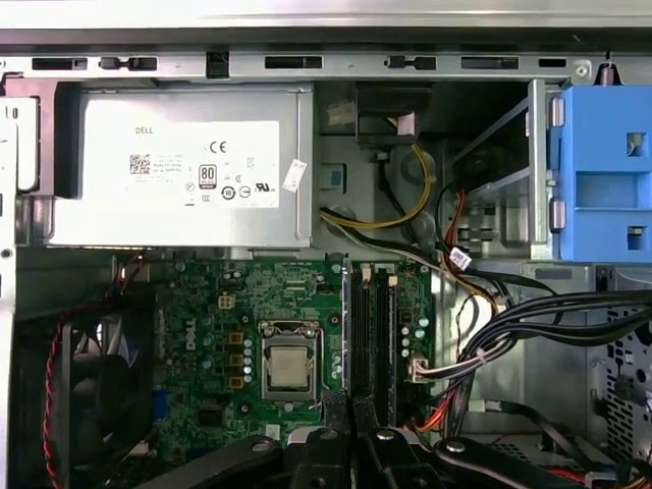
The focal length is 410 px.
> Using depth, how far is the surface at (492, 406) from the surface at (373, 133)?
21.4 centimetres.
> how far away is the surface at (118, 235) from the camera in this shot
19.9 centimetres.
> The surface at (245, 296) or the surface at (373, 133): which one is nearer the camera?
The surface at (373, 133).
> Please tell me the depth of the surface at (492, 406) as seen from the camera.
28.8 centimetres.
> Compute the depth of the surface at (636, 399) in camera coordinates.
30.5 centimetres.
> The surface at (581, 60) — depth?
18.6 centimetres.
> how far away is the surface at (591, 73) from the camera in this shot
18.7 centimetres.
